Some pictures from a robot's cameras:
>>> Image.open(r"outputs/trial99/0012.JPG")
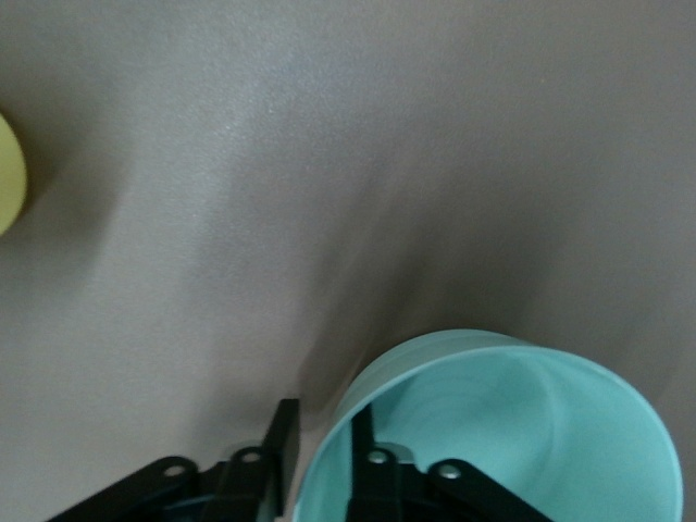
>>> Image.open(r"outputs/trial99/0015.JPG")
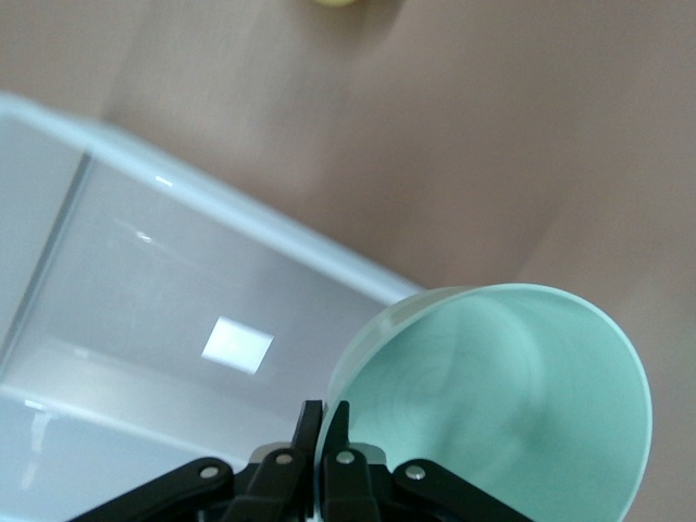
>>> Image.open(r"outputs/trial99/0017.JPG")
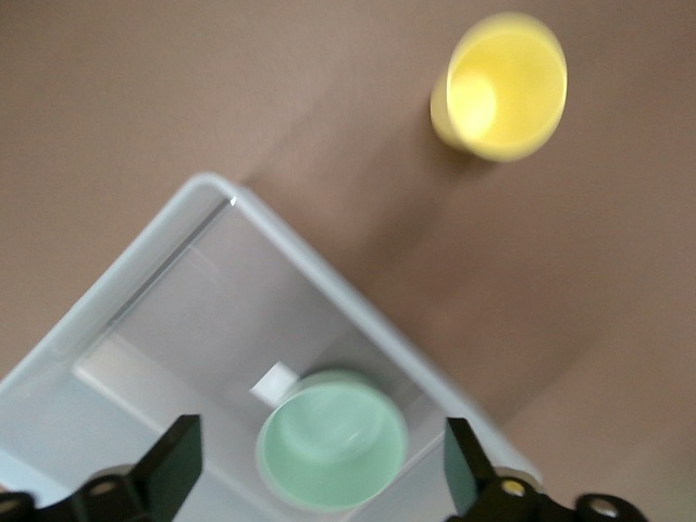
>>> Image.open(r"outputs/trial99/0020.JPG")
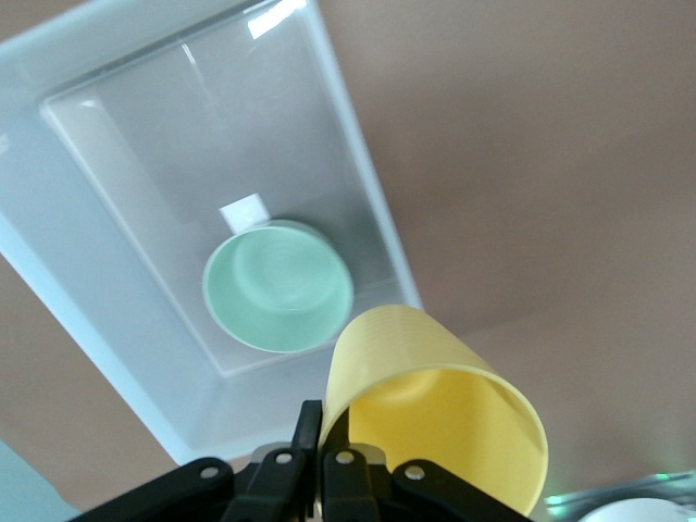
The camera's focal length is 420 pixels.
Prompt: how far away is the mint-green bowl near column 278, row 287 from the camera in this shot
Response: 39.7 cm

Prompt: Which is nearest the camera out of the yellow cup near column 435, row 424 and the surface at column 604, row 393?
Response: the yellow cup near column 435, row 424

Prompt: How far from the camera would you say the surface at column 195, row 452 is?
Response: 36.4 cm

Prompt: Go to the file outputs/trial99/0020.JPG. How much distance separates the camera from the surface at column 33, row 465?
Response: 51.1 cm

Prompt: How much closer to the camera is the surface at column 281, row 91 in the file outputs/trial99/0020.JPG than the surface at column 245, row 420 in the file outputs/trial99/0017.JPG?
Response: 6.4 cm

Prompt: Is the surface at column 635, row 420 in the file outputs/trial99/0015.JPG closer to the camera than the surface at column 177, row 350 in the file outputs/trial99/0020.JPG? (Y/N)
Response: Y

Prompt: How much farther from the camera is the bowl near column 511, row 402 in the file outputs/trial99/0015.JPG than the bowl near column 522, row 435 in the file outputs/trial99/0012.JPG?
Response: 3.6 cm

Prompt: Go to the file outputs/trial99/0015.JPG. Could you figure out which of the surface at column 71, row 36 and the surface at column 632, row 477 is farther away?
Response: the surface at column 71, row 36

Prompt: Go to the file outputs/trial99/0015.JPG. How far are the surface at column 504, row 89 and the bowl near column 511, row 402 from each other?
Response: 22.5 cm

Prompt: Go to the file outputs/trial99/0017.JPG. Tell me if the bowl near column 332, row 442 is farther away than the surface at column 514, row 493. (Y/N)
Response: Y

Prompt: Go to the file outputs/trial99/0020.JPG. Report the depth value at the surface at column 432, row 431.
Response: 19.9 cm

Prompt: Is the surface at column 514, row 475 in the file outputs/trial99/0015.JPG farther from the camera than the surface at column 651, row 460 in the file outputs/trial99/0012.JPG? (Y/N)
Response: Y

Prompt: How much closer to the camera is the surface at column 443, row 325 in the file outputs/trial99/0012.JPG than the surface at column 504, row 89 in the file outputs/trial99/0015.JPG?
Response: 15.2 cm

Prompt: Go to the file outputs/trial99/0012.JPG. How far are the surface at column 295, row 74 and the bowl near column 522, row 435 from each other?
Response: 16.1 cm

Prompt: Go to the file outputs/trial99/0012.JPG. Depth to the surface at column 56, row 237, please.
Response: 14.2 cm

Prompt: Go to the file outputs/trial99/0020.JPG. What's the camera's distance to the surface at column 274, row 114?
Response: 32.4 cm

